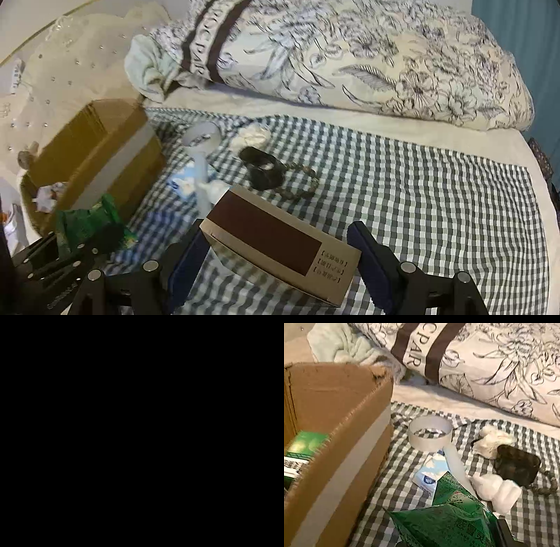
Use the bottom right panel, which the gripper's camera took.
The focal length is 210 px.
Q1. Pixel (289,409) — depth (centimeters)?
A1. Pixel (289,409) sits about 33.7 cm away.

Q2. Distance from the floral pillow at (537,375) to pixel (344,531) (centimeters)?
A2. That's roughly 49.1 cm.

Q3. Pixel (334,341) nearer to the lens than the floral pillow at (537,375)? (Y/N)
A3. N

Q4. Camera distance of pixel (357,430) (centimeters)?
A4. The camera is 19.4 cm from pixel (357,430).

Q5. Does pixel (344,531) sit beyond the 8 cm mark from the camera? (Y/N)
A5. Y

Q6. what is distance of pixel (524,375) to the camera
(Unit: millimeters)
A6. Maybe 433 mm.

